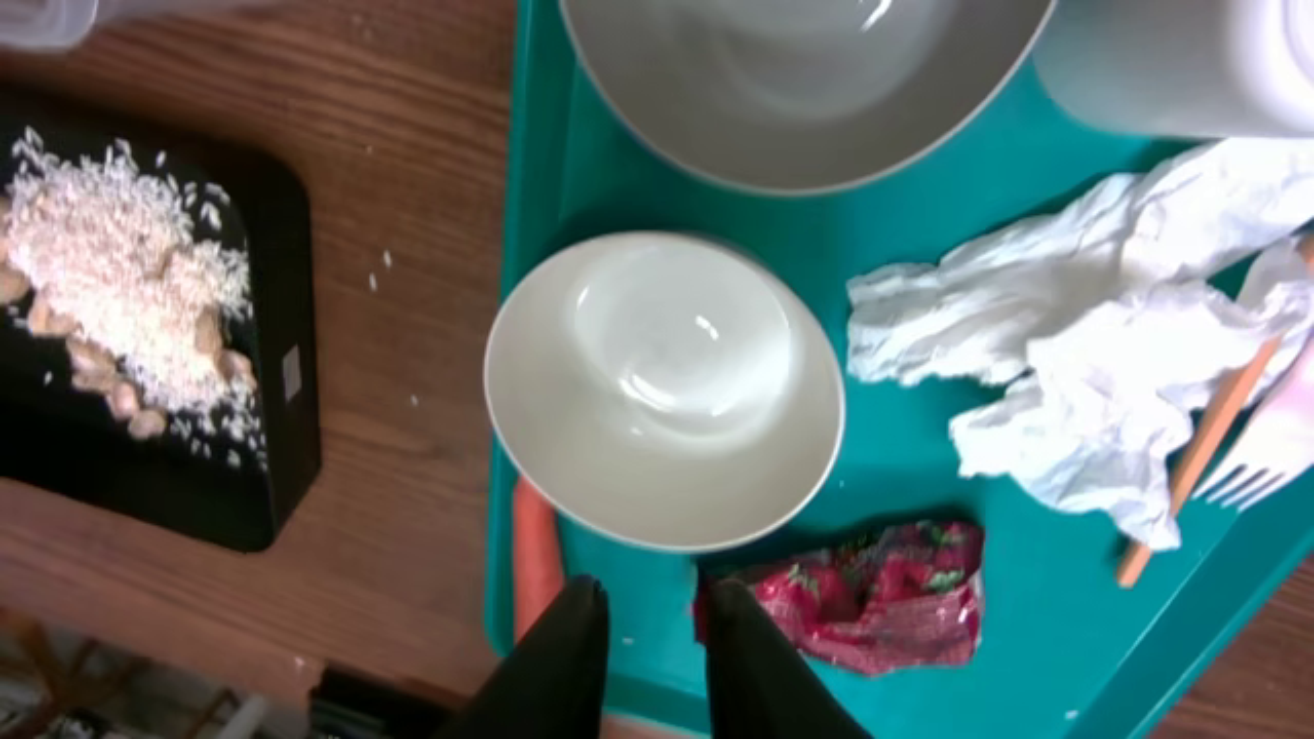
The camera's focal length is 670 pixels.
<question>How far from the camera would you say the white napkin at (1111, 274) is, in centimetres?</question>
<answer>Approx. 20.1cm.</answer>
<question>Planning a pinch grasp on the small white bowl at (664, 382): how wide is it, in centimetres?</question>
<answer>Approx. 11.7cm.</answer>
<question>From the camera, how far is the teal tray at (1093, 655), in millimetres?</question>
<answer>Approx. 289mm.</answer>
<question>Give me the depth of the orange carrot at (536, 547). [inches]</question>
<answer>Approx. 11.9in.</answer>
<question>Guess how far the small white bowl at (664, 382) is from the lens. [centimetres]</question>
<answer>Approx. 25.8cm.</answer>
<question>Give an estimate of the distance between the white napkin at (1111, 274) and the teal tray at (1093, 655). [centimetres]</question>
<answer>Approx. 18.5cm.</answer>
